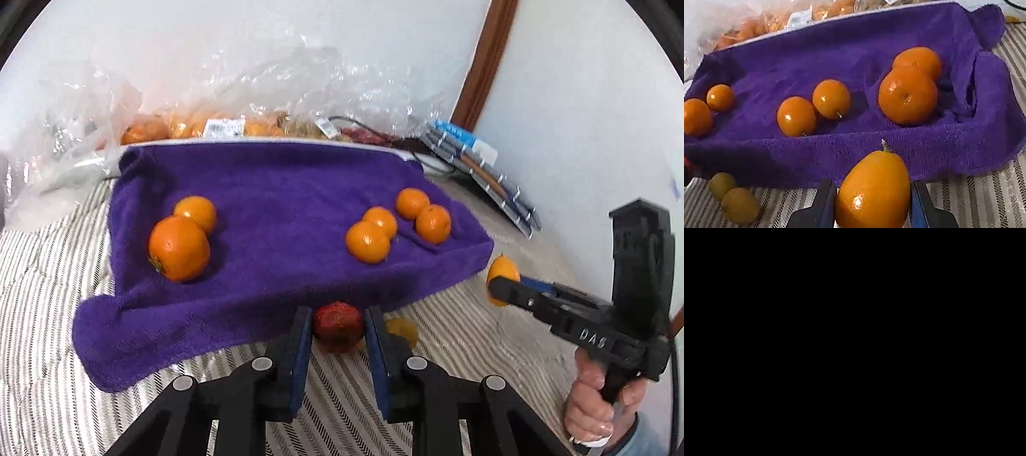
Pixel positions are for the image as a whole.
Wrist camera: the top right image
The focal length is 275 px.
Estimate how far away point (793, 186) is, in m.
0.184
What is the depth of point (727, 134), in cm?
25.5
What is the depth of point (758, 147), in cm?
17.5
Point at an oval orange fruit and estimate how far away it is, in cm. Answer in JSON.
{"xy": [872, 198], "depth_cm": 10.1}
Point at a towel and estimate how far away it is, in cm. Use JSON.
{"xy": [823, 51], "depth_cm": 33.5}
